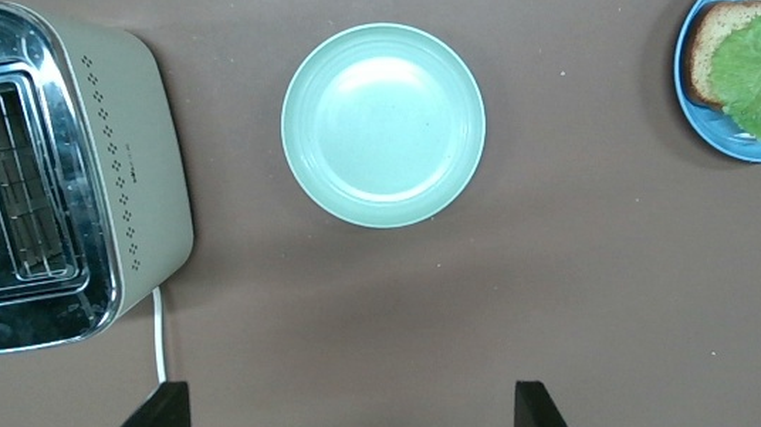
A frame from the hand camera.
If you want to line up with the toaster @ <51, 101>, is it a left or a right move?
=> left
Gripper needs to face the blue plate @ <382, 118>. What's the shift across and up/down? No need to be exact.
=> right by 3 millimetres / up by 94 millimetres
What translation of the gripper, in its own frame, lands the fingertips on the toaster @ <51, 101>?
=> left by 222 millimetres / up by 101 millimetres / forward by 220 millimetres
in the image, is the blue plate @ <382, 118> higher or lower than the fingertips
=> higher
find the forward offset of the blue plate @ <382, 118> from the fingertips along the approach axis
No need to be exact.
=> around 400 millimetres
